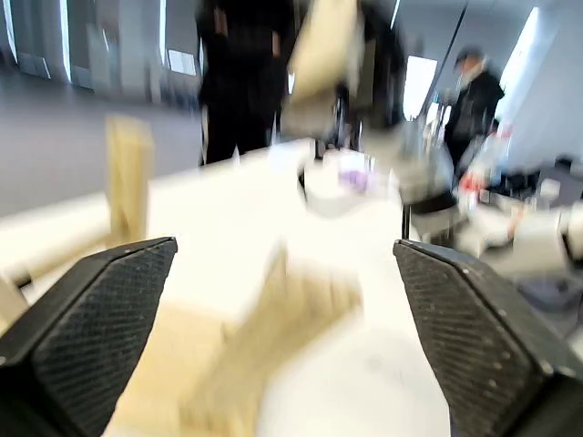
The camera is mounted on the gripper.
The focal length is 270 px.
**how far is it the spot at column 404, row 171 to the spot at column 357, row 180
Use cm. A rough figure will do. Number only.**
72

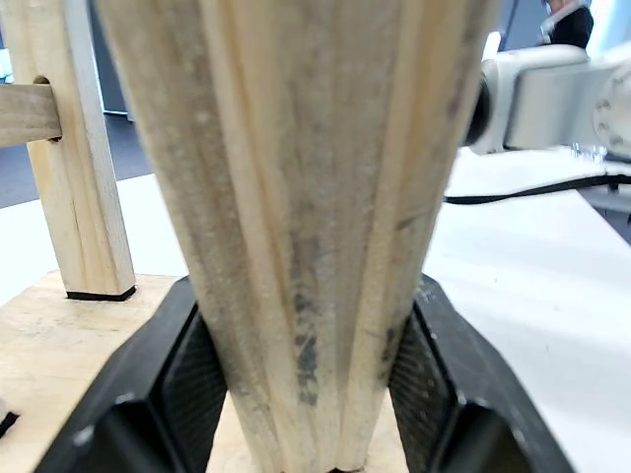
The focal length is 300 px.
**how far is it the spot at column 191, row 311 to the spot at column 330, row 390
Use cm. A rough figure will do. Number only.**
4

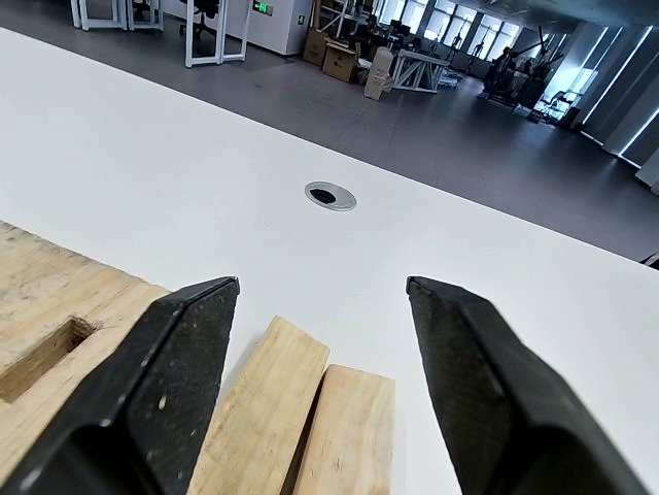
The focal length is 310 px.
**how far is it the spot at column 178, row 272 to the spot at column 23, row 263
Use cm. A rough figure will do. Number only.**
7

